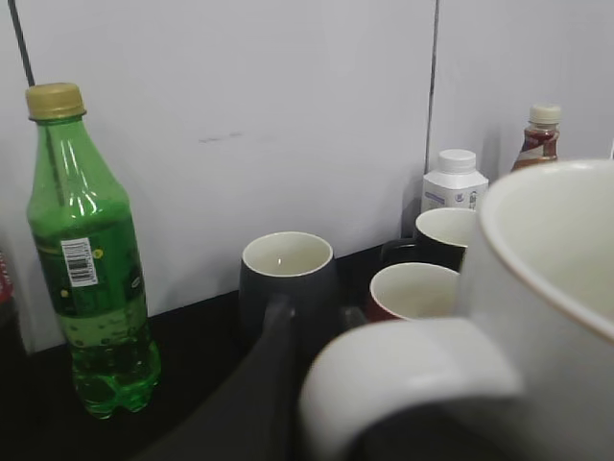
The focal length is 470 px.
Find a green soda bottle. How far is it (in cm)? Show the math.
Position in the image: (86, 259)
Opposite edges: (52, 84), (119, 406)
Size in pixels = √((119 − 52)² + (406 − 84)²) = 329 px
True size ≈ 22.6 cm
Depth = focal length × true size / size in pixels = 470 × 22.6 / 329 = 32.3 cm
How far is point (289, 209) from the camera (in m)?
0.50
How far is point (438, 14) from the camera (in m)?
0.50
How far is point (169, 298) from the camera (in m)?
0.47
